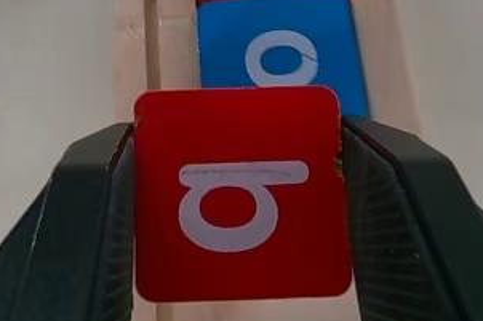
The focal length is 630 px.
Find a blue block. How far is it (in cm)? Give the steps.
Pixel: (290, 40)
Endpoints: (200, 61), (358, 51)
Size in the image = sqrt((358 - 200)^2 + (61 - 51)^2) = 158 px
Actual size: about 3.2 cm
Depth = focal length * actual size / size in the image = 630 * 3.2 / 158 = 12.8 cm
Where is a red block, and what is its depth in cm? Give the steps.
Pixel: (240, 189)
Endpoints: (238, 90), (244, 297)
Size in the image = sqrt((244 - 238)^2 + (297 - 90)^2) = 207 px
Actual size: about 3.1 cm
Depth = focal length * actual size / size in the image = 630 * 3.1 / 207 = 9.4 cm
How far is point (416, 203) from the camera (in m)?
0.069
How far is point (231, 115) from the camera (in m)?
0.098
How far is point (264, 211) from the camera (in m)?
0.094
